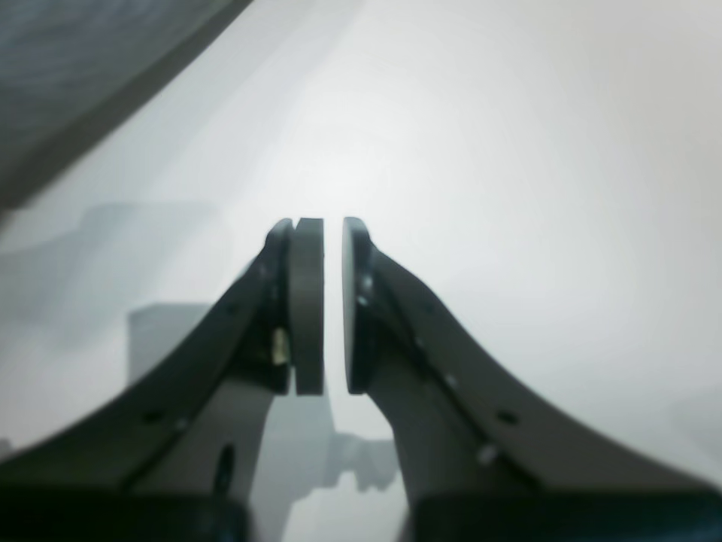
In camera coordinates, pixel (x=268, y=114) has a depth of 5.7in.
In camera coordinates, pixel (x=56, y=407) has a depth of 5.6in.
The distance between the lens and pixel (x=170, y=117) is 5.4in.
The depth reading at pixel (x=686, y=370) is 7.6in.
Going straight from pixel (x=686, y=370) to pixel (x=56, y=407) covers 10.3in.
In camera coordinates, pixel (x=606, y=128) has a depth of 6.7in.
